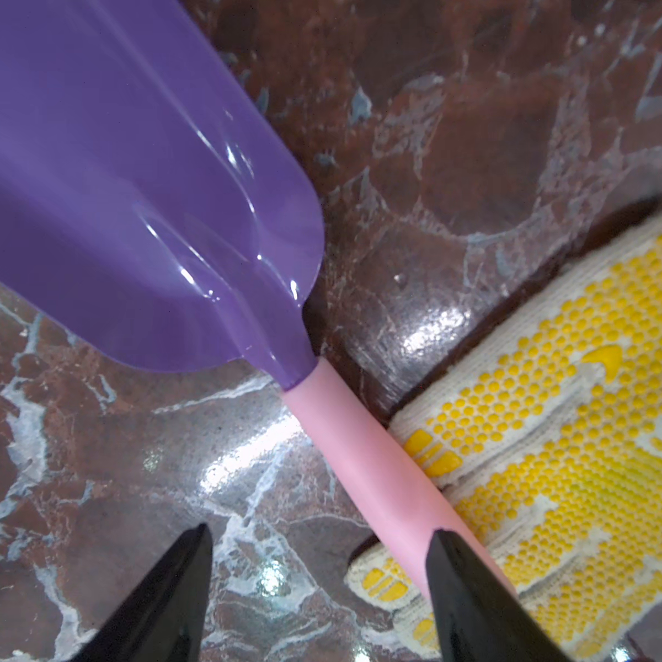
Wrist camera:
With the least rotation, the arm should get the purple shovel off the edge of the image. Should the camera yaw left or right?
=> right
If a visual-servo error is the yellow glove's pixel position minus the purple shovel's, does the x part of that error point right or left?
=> right
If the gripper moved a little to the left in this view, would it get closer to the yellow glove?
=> no
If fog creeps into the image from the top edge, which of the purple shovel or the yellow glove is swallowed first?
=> the purple shovel
